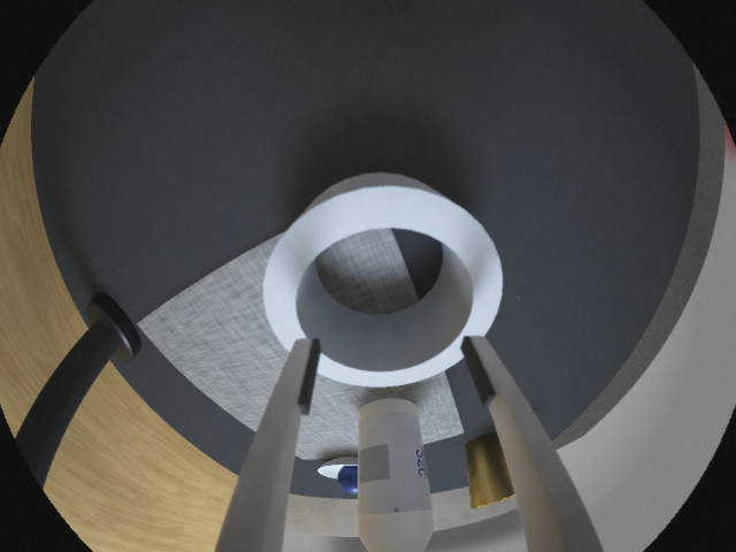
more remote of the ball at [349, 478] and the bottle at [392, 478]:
the ball
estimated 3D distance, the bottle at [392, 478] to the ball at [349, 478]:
0.20 m
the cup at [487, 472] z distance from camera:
0.24 m
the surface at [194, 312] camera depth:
0.16 m
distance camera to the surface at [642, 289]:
0.16 m
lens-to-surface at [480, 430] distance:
0.28 m
